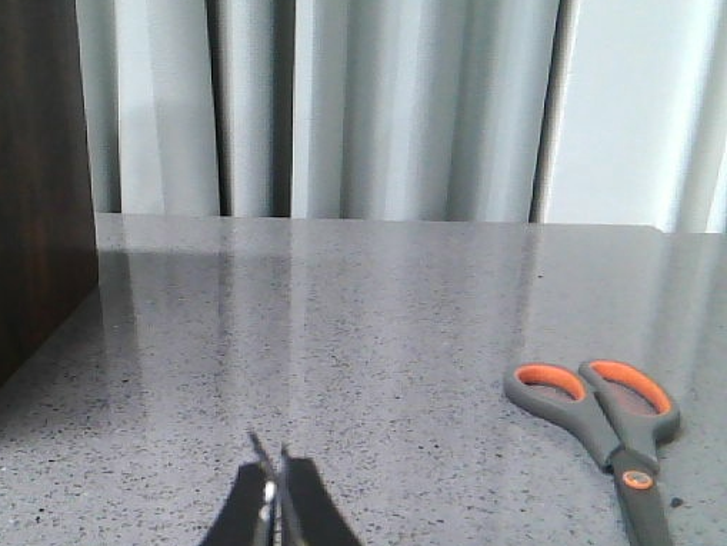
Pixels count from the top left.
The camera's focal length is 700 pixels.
[request] Would a 5 inches advance of the TCP along its approach vector fall short of the scissors at (630,459)? Yes or no?
[reply] yes
[request] Left/right offset of the scissors at (630,459) with respect to the end effector? Roughly is fine.
[reply] right 6 inches
